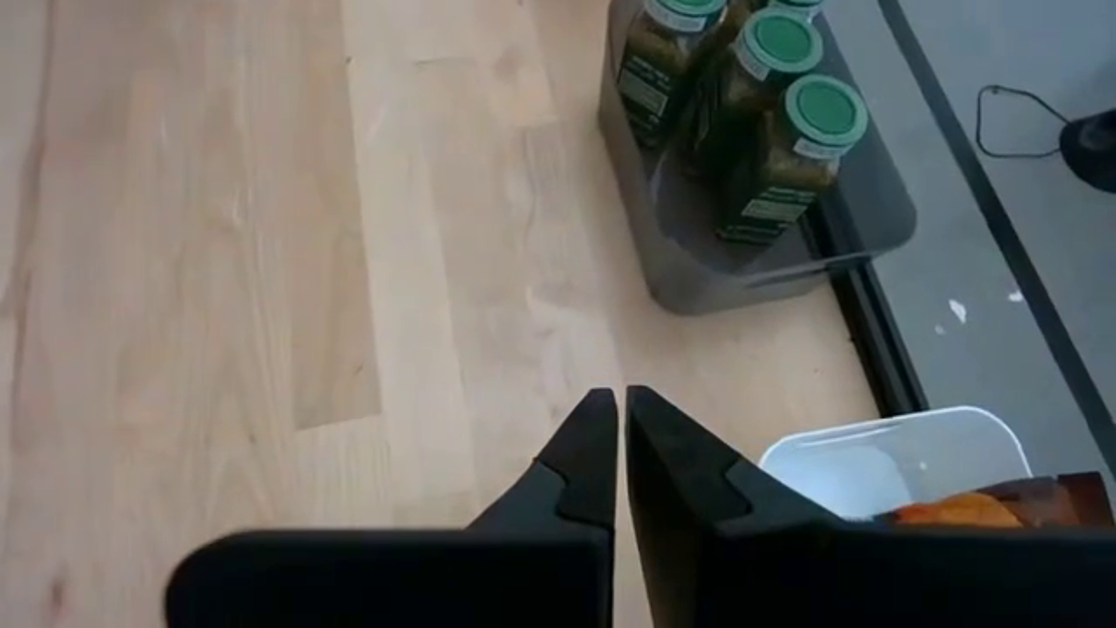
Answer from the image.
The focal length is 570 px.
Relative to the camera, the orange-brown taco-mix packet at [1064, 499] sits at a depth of 22.9cm.
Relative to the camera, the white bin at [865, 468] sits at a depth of 33.5cm.
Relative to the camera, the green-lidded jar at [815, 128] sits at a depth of 28.2cm.
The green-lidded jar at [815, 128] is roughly 4.7cm across.
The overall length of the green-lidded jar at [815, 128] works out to 11.1cm.
